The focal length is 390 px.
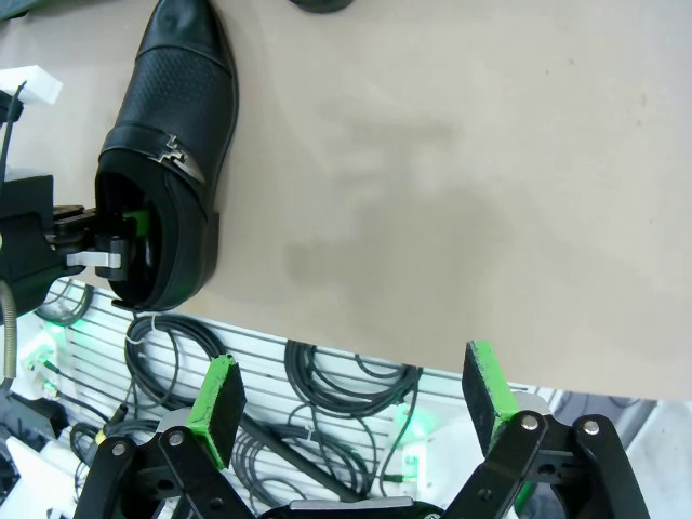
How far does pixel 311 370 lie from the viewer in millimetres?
527

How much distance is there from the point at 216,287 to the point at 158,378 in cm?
33.4

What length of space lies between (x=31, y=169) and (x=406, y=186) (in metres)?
0.421

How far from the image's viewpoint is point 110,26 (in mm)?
285

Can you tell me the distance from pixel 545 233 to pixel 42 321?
779 mm

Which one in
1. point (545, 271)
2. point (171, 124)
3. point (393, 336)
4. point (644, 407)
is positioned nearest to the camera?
point (171, 124)

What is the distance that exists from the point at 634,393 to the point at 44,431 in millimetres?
1026

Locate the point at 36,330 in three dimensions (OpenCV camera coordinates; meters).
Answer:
(-0.573, 0.110, 0.554)

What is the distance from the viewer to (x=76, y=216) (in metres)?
0.225

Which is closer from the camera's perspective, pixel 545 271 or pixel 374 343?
pixel 545 271

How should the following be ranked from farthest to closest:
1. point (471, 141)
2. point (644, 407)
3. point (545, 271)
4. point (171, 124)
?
point (644, 407) > point (545, 271) > point (471, 141) > point (171, 124)

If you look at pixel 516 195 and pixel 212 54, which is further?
pixel 516 195

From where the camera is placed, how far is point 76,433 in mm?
655

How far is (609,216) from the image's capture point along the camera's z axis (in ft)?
0.933

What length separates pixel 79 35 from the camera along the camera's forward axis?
290 mm

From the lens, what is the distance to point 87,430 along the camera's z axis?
2.122 feet

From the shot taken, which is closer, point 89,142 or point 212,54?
point 212,54

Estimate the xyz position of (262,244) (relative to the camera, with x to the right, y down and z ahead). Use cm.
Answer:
(-7.3, -2.2, 33.3)

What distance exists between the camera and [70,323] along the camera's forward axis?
1.808ft

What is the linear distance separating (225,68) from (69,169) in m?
0.216

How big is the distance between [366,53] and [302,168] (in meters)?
0.107

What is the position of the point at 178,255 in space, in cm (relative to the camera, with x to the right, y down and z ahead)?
(-12.2, -1.1, 26.7)

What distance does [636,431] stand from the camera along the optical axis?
1.250 meters
